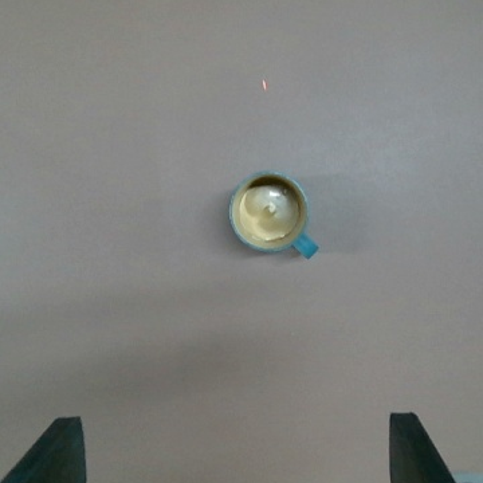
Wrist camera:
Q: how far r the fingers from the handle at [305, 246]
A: 44.9 cm away.
